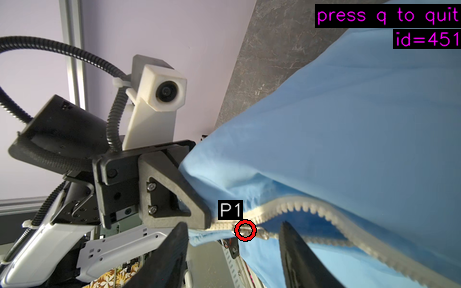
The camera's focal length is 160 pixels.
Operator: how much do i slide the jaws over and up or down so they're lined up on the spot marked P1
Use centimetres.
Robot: right: 1.0 centimetres and down: 0.9 centimetres
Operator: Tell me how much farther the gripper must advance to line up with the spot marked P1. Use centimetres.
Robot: 0.6 centimetres
